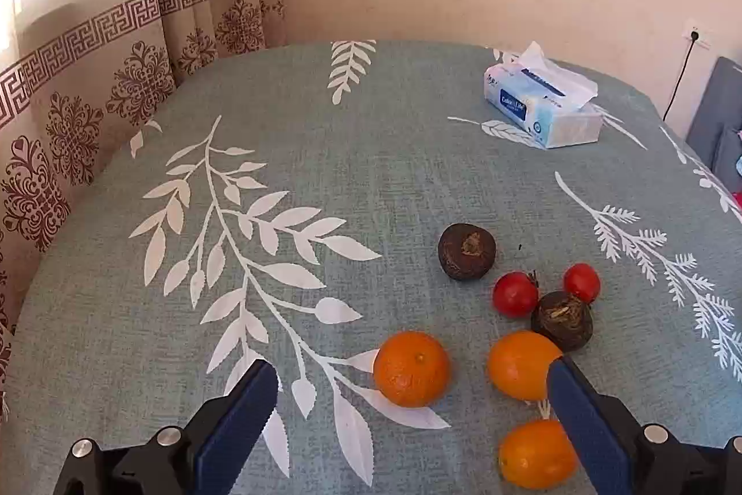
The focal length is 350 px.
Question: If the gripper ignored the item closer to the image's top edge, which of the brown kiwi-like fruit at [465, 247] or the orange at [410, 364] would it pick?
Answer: the orange

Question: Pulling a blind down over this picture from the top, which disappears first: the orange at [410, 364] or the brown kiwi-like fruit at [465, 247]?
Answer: the brown kiwi-like fruit

